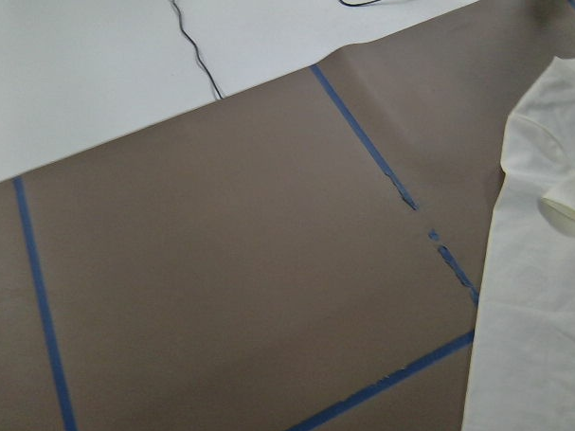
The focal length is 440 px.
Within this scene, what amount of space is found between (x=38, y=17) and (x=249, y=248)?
68.0 cm

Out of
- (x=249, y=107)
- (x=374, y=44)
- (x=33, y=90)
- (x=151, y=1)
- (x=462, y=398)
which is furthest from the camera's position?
(x=151, y=1)

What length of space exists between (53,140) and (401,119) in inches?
20.81

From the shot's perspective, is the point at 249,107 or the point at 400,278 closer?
the point at 400,278

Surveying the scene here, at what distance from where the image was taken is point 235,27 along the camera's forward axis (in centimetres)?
79.3

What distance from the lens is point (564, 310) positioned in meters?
0.447

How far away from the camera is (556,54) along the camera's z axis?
1.987ft

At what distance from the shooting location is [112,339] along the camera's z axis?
443 millimetres

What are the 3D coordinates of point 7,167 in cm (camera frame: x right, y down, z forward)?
(-43.2, -7.4, 67.3)

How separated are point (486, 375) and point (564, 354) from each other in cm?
8.1

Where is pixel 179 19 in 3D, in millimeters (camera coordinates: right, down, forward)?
(-198, -360, 806)

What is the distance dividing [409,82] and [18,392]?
57.1 centimetres

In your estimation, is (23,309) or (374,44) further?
(374,44)

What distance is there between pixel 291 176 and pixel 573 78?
1.318 feet

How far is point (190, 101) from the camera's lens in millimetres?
714

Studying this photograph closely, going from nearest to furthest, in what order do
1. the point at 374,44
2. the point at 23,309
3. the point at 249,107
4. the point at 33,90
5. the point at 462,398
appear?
the point at 462,398
the point at 23,309
the point at 249,107
the point at 374,44
the point at 33,90

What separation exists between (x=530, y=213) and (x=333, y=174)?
22.5 centimetres

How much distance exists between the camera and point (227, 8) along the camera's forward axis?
818 mm

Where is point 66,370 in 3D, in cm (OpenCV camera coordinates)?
(-21.7, 15.3, 43.0)

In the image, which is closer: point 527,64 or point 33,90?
point 527,64

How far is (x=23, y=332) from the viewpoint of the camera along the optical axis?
1.467 feet

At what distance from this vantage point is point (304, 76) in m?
0.597

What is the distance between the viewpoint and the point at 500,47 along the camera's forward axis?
613mm
